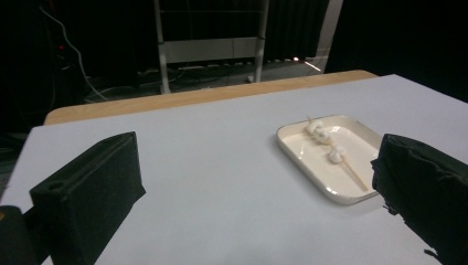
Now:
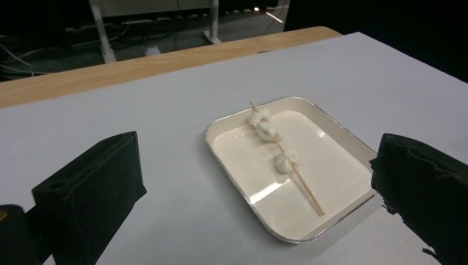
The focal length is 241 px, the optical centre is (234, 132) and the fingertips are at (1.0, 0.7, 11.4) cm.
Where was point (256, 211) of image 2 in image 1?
[318, 178]
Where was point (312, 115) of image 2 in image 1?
[355, 129]
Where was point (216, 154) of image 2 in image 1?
[288, 146]
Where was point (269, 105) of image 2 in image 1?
[322, 119]
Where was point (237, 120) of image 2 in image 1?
[298, 129]
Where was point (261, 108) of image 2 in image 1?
[316, 120]
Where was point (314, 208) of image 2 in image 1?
[359, 186]
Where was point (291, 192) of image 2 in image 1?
[342, 175]
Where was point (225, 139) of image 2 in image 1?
[290, 140]
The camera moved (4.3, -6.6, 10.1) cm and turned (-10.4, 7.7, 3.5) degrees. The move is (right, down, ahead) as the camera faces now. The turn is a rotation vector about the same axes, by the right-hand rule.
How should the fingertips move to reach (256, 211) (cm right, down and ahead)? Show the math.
Same point in image 1: (318, 178)
Lens distortion: small
With the camera's turn undone = (318, 178) rotated by (10.4, -7.7, -3.5) degrees = (283, 129)
Disparity in y = 129 − 211 = -82 px
Pixels from centre = 129 − 132 = -3 px
Depth = (focal length × move down − pixels from centre × move ahead) / disparity = (241 × (-6.6) − (-3) × 10.1) / (-82) = (-1590.6 − (-30.3)) / (-82) = -1560.3 / (-82) = 19.0 cm
Right of the camera = (x − centre x) × depth / focal length = (256 − 234) × 19.0 / 241 = 1.7 cm
Down from the camera = (y − centre y) × depth / focal length = (211 − 132) × 19.0 / 241 = 6.2 cm
From the fingertips = (right, down, depth) − fingertips = (1.7, 6.2, 19.0) − (1.0, 0.7, 11.4) = (0.7, 5.5, 7.6) cm
If I closed now, would that point be between the fingertips? no
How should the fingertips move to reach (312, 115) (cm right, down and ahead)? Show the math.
Same point in image 1: (355, 129)
Lens distortion: small
With the camera's turn undone = (355, 129) rotated by (10.4, -7.7, -3.5) degrees = (317, 80)
Disparity in y = 80 − 115 = -35 px
Pixels from centre = 80 − 132 = -52 px
Depth = (focal length × move down − pixels from centre × move ahead) / disparity = (241 × (-6.6) − (-52) × 10.1) / (-35) = (-1590.6 − (-525.2)) / (-35) = -1065.4 / (-35) = 30.4 cm
Right of the camera ≈ 10.0 cm
Down from the camera ≈ -2.2 cm
From the fingertips = (right, down, depth) − fingertips = (10.0, -2.2, 30.4) − (1.0, 0.7, 11.4) = (9.0, -2.9, 19.0) cm
If I closed now, would that point be between the fingertips? no
